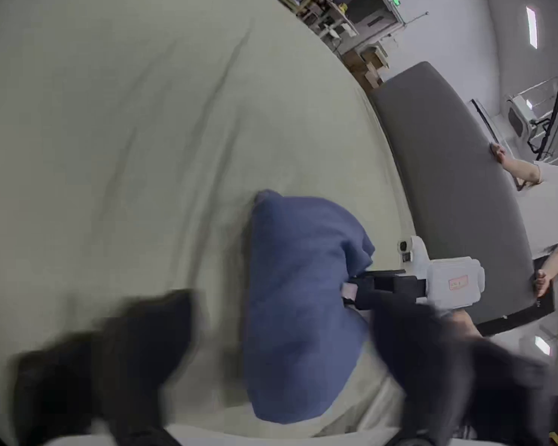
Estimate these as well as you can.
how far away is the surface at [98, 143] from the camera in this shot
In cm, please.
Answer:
Approximately 11.3 cm.
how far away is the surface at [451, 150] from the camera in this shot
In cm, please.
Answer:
Approximately 73.8 cm.
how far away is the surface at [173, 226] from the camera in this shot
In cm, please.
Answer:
Approximately 15.0 cm.
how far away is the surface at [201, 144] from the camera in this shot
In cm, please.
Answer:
Approximately 18.1 cm.
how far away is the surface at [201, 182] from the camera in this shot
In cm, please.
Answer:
Approximately 17.5 cm.
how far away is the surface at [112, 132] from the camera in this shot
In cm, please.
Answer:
Approximately 12.2 cm.
